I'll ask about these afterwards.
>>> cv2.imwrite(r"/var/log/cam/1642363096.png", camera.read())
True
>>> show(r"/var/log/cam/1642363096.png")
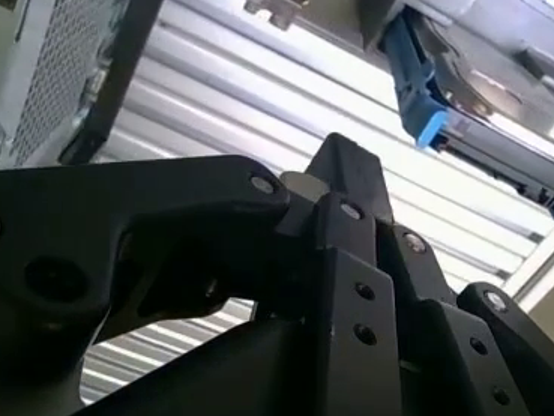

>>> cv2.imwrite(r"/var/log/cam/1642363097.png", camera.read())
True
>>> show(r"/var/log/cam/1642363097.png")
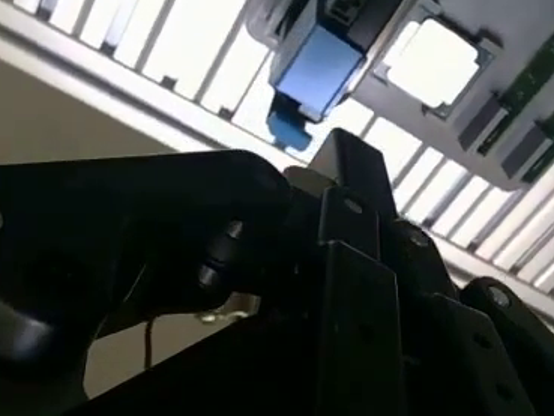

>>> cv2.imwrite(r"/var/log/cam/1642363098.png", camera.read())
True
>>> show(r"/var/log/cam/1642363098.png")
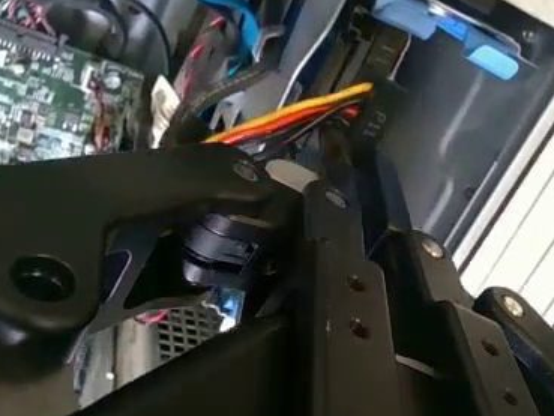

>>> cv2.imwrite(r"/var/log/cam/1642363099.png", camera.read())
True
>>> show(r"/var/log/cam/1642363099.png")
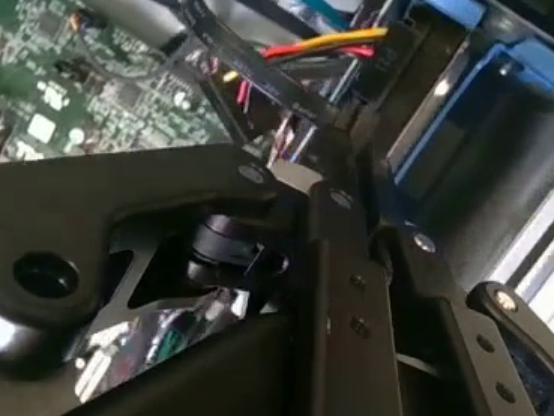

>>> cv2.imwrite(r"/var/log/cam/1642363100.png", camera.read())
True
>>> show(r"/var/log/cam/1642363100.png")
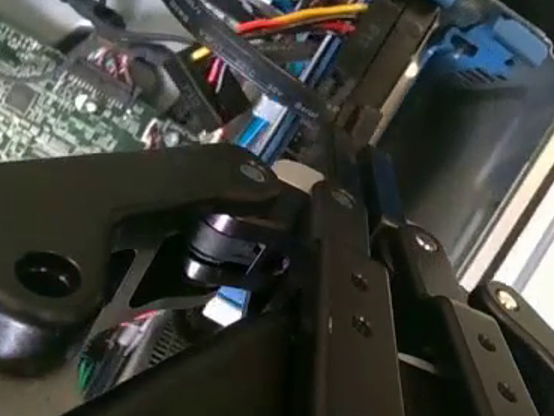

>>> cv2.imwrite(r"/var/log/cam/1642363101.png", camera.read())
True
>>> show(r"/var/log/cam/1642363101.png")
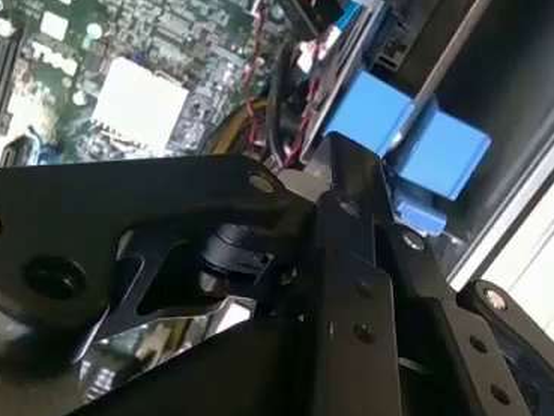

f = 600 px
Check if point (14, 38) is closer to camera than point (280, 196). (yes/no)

No

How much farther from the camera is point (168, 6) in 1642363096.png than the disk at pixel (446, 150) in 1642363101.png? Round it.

16 cm

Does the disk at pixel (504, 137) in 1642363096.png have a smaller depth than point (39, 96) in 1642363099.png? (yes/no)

Yes

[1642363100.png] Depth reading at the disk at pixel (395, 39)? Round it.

About 17 cm

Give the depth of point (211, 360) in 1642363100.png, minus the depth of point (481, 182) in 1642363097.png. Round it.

-31 cm

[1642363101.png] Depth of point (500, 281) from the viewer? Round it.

About 41 cm

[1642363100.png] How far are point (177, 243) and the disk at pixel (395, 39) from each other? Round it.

About 10 cm

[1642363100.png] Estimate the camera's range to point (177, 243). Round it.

About 11 cm

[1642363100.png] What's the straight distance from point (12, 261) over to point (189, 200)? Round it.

About 3 cm

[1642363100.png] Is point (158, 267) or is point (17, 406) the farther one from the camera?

Point (158, 267)

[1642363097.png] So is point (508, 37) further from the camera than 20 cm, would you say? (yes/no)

Yes

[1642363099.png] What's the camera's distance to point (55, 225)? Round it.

About 8 cm

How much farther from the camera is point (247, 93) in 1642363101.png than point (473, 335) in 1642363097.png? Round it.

25 cm

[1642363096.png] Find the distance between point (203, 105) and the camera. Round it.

About 39 cm

